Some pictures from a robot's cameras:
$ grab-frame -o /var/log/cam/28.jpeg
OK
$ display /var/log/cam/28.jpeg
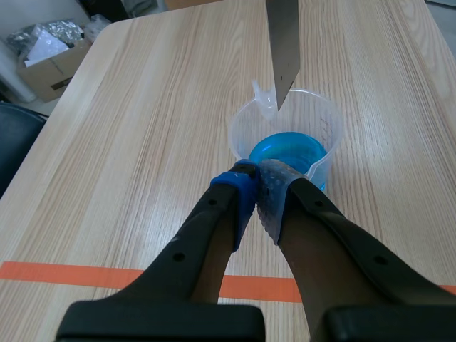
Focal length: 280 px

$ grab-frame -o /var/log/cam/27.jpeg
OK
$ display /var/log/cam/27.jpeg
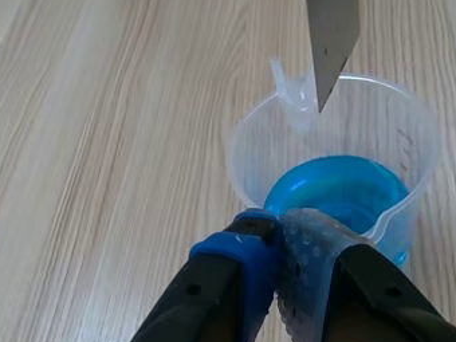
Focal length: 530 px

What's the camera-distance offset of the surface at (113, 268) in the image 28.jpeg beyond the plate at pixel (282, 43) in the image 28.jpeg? around 0.125 meters
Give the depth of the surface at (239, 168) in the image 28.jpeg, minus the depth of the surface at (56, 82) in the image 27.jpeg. -0.369 meters
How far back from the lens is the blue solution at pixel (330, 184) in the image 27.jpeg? around 0.296 meters
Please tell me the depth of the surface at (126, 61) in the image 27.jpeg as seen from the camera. around 0.472 meters
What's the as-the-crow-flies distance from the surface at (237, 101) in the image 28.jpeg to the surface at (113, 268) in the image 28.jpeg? around 0.261 meters
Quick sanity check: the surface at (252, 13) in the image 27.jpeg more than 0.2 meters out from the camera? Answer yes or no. yes
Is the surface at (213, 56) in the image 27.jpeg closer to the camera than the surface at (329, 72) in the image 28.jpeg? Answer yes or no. no
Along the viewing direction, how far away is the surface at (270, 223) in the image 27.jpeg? around 0.108 meters
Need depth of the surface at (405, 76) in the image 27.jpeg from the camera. around 0.383 meters
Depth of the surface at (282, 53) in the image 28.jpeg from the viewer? around 0.170 meters
